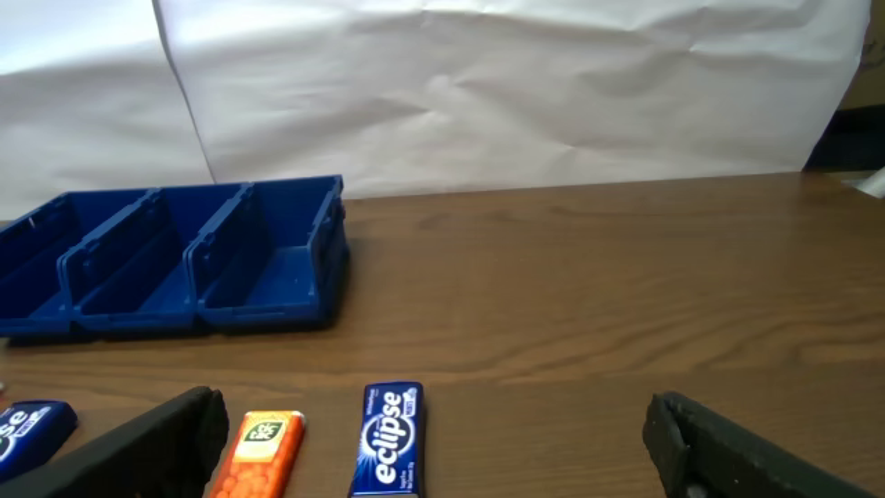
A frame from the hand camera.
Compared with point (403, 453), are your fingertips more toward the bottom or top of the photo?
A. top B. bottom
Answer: A
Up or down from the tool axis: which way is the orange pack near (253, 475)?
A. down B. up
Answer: A
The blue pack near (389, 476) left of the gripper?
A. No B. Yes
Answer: B
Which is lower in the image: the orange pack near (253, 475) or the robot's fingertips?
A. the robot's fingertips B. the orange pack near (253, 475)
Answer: B
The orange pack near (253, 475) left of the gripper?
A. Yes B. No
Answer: A
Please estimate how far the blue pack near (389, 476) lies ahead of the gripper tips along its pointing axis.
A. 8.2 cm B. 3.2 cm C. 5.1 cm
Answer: A
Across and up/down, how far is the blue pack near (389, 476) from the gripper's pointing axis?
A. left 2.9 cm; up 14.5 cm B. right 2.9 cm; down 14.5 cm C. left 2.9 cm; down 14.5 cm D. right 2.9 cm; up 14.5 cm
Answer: C
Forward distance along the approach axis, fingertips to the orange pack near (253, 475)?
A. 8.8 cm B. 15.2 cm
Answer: A
